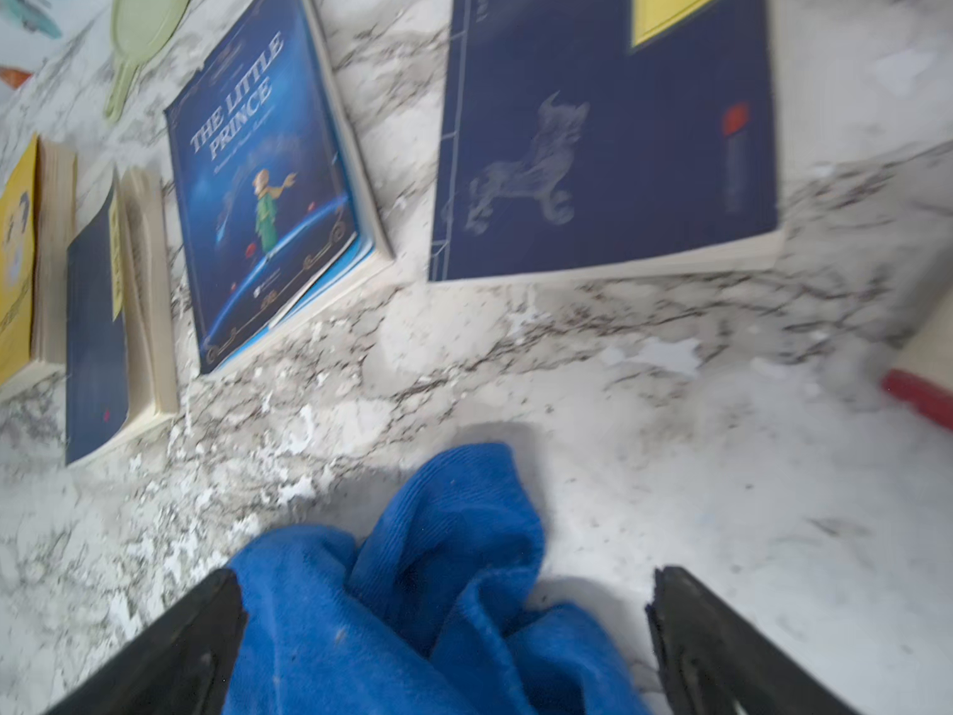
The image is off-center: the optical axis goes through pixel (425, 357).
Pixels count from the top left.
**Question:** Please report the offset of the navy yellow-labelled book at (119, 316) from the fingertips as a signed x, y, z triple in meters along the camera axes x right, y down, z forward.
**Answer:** [-0.223, -0.076, 0.202]

